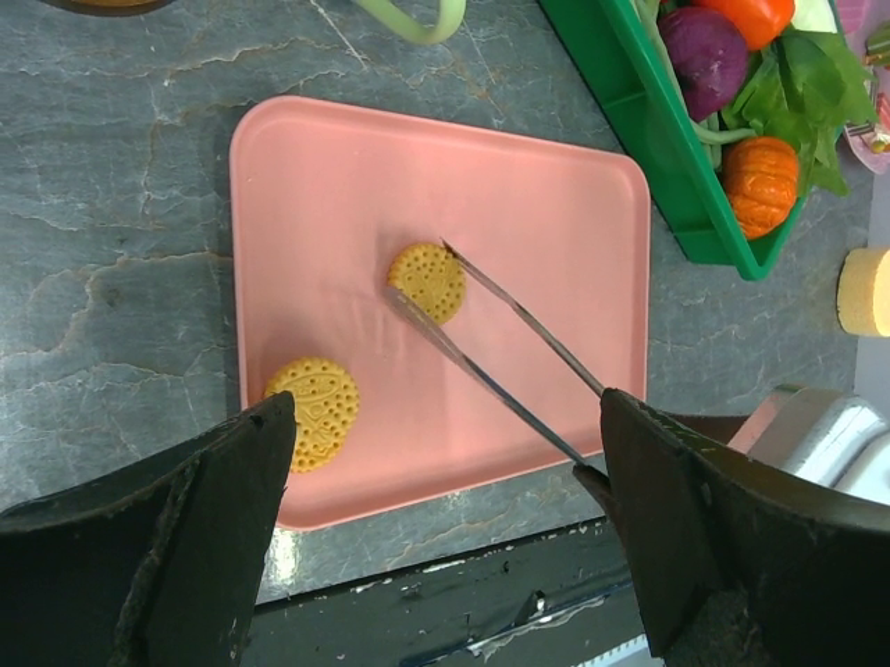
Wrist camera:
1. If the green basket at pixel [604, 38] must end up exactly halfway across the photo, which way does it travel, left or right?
Left.
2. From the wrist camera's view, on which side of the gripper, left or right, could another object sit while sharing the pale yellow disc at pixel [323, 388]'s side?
Left.
